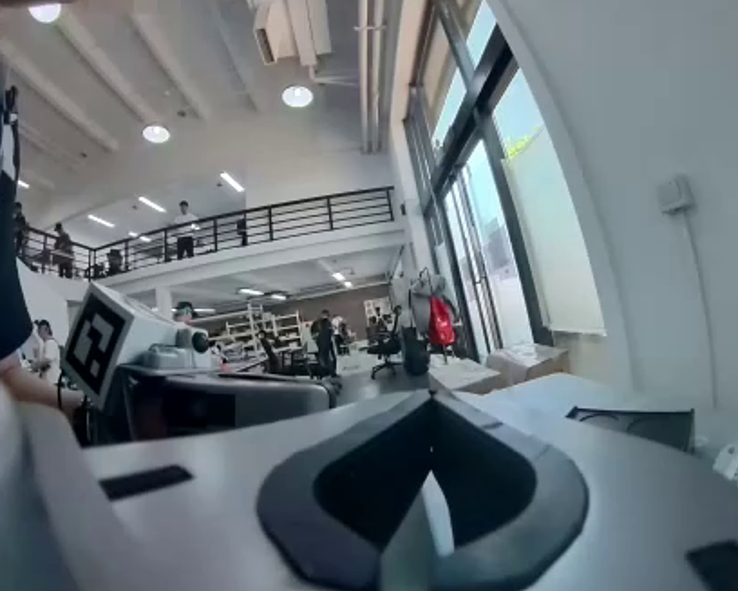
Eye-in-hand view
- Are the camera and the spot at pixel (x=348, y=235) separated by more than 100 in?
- yes
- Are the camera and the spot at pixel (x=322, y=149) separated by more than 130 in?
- yes
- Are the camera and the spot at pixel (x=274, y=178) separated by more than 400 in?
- no
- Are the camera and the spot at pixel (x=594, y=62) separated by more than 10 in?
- yes
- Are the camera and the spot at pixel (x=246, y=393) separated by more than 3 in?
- yes
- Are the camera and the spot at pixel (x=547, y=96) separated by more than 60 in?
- no
